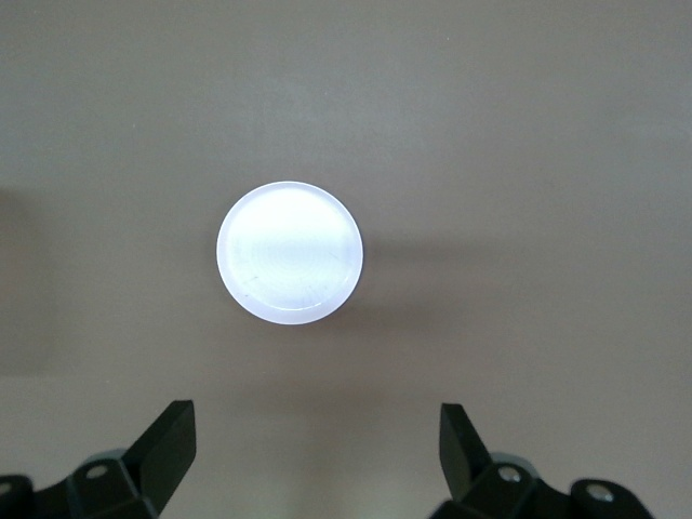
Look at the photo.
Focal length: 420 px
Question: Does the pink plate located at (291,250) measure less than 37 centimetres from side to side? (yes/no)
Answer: Yes

